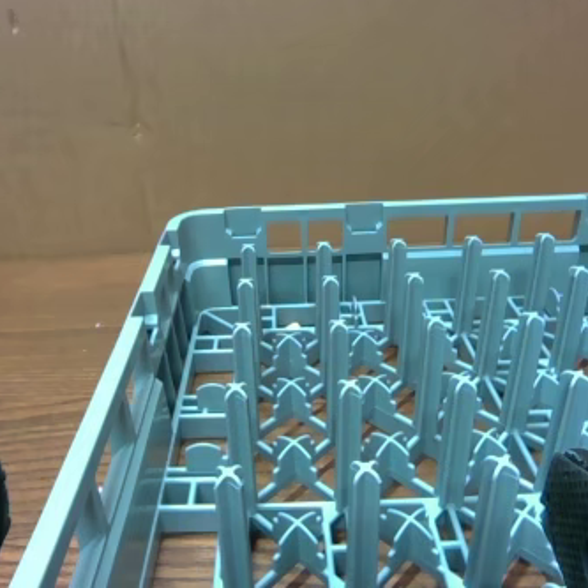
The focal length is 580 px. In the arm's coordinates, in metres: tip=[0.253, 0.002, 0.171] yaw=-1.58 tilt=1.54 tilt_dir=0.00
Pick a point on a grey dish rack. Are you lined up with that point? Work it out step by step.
Grey dish rack: at (530, 361)
Spot straight below the gripper: below the picture
Offset right in the picture ≈ 0.138 m
Offset up in the picture ≈ 0.199 m
Picture right, in the arm's axes = (cos(yaw), sin(yaw)) = (cos(-1.58), sin(-1.58)) = (-0.009, -1.000)
Picture up, in the arm's axes = (-sin(yaw), cos(yaw)) = (1.000, -0.009)
Move = offset right * picture right + offset up * picture up = 0.138 * (-0.009, -1.000) + 0.199 * (1.000, -0.009) = (0.198, -0.140) m
Goal = tip + move = (0.253, 0.002) + (0.198, -0.140) = (0.451, -0.138) m
Distance to move = sqrt(0.198^2 + (-0.140)^2) = 0.242 m
Lined up (within 0.02 m)? 0.242 >= 0.02, so no
